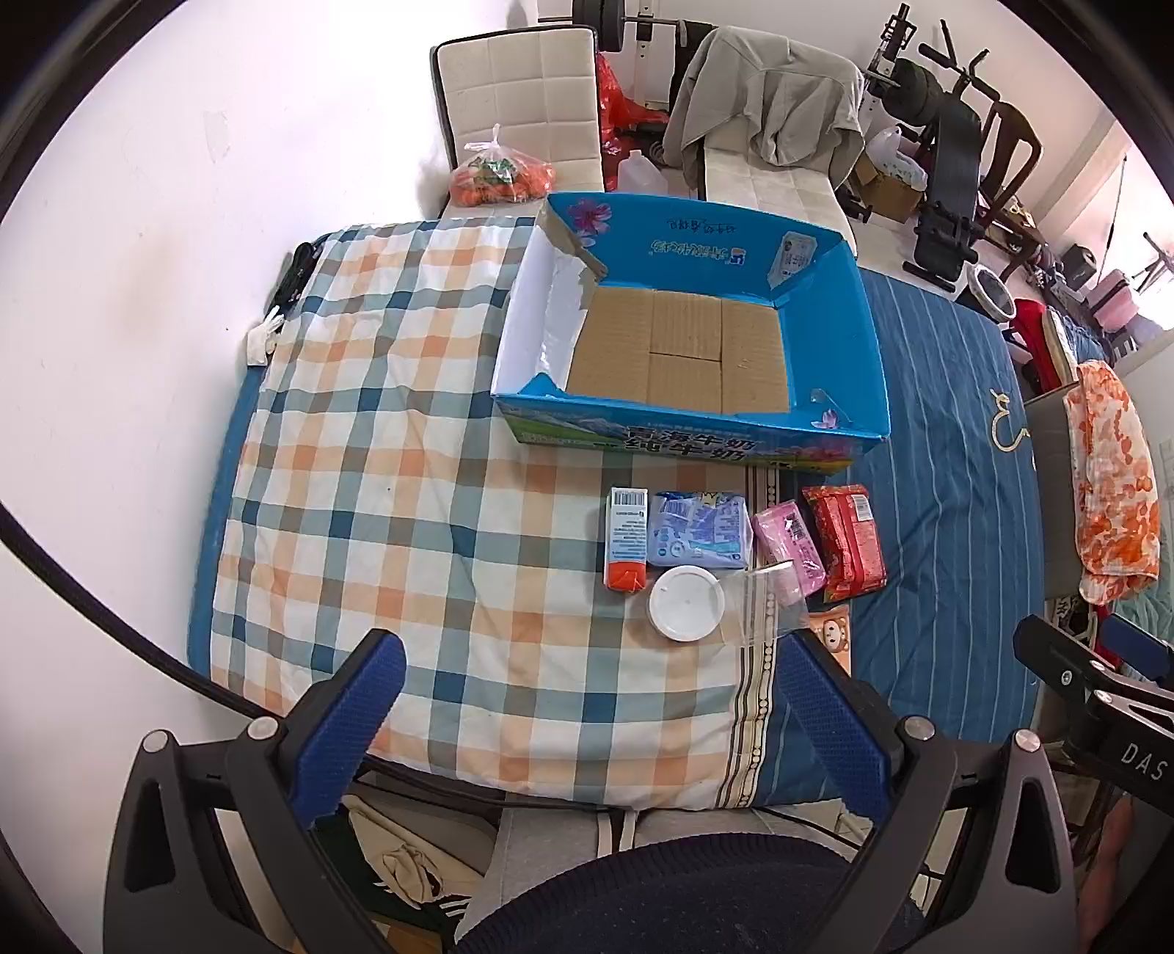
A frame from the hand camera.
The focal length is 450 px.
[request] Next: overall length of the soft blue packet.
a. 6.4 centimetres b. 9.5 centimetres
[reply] b
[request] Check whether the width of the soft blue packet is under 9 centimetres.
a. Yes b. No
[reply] a
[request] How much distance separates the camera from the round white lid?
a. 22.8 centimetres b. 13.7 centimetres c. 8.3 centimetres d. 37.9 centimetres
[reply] d
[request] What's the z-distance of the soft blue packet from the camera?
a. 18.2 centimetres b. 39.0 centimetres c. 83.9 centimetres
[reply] b
